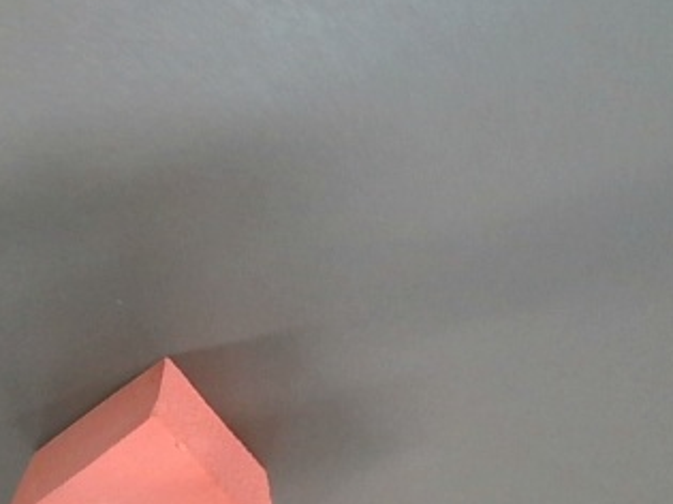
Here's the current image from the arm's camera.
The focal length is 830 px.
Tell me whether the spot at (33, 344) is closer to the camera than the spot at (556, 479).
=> Yes.
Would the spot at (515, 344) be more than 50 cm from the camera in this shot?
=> No.
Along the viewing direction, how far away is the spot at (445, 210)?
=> 29.5 cm.
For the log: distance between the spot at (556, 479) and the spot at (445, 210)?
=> 11.7 cm.
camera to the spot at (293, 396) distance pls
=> 30.0 cm.
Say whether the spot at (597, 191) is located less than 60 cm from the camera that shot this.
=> Yes.
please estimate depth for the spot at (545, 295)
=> 30.8 cm.
